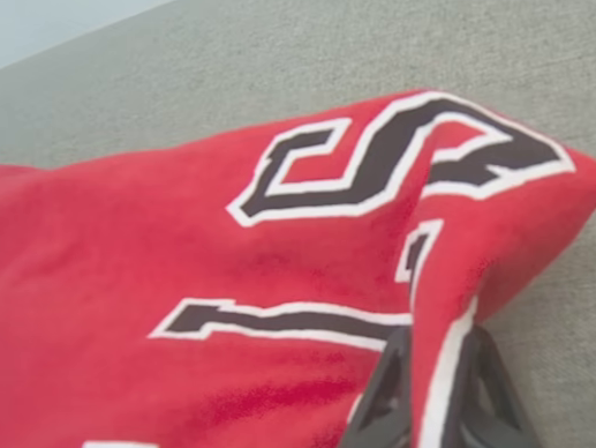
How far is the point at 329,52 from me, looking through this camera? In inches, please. 9.0 in
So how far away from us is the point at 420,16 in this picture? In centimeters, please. 22.1 cm
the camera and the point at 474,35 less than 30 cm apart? Yes
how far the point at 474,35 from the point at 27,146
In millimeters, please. 203 mm
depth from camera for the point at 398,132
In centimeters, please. 11.8 cm
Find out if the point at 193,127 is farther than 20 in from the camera No
